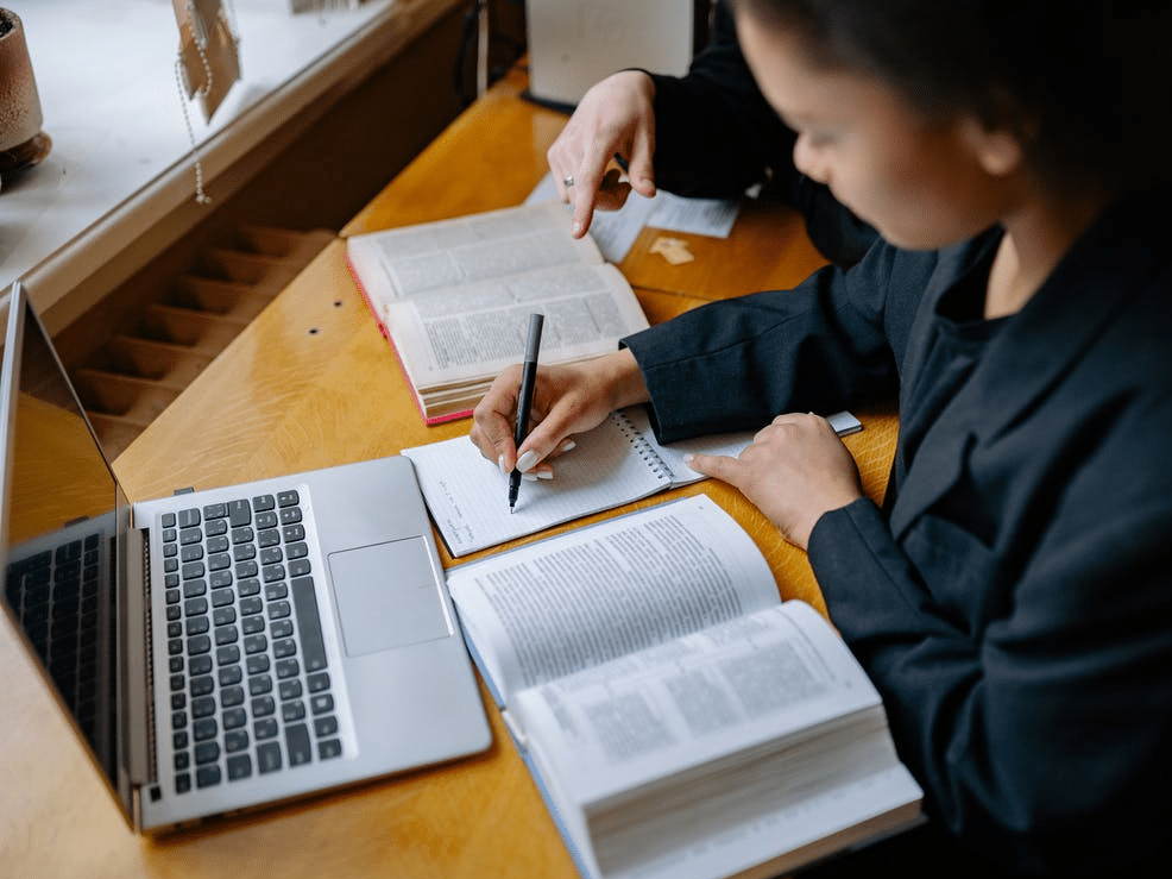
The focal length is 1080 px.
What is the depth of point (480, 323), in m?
1.170
